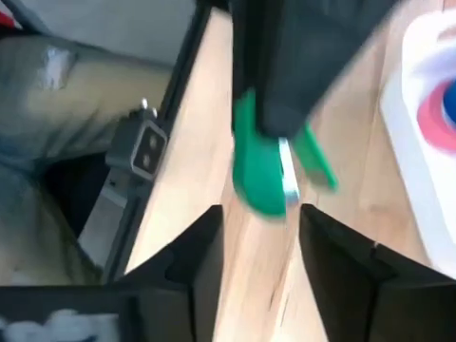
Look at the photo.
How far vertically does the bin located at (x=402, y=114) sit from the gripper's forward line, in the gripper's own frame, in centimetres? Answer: 1.2 up
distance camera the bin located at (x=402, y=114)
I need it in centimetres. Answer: 23.9
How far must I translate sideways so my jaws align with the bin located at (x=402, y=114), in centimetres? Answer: 11.7 right
